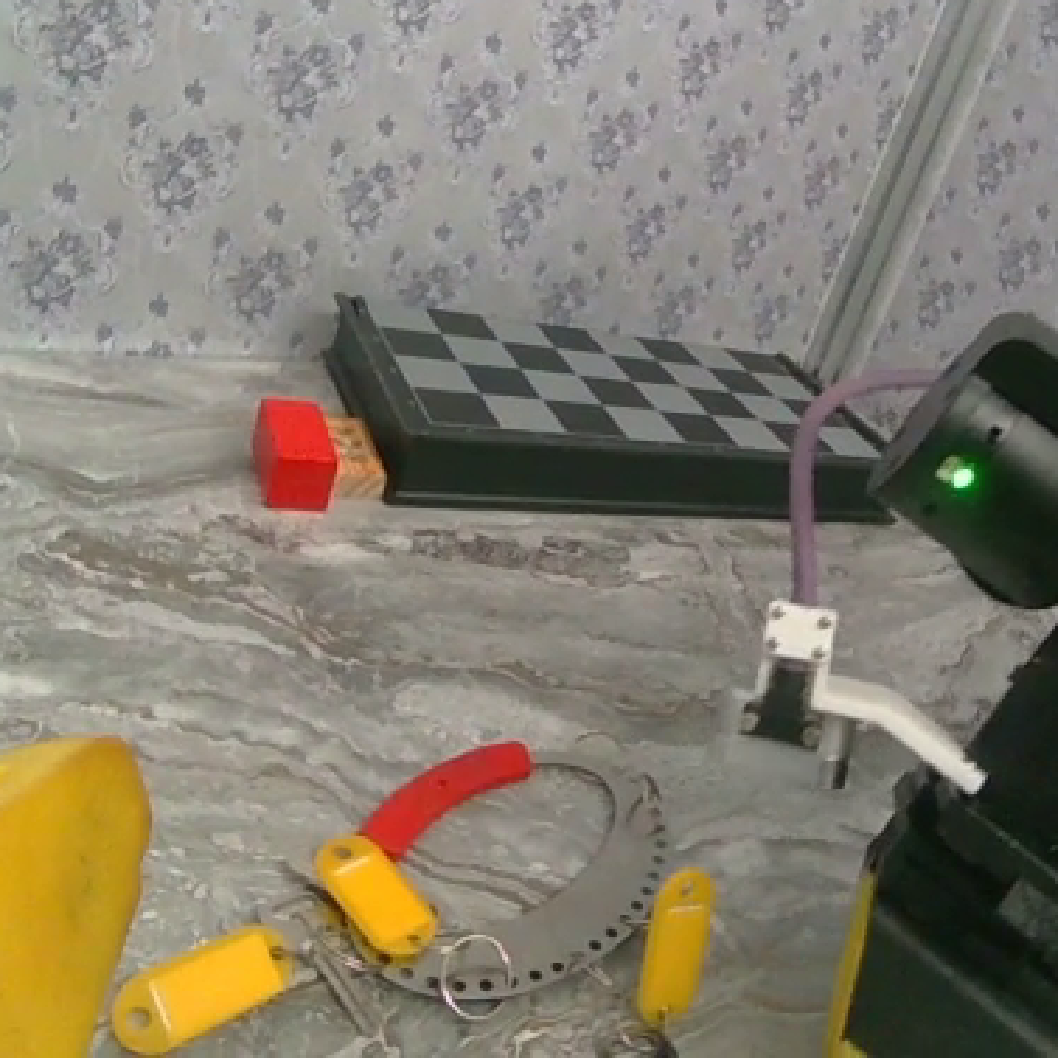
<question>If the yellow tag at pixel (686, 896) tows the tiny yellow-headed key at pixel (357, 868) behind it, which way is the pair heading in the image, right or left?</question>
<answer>right</answer>
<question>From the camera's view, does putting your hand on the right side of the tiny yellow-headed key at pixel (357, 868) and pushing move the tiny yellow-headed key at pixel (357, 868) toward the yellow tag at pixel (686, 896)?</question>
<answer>no</answer>
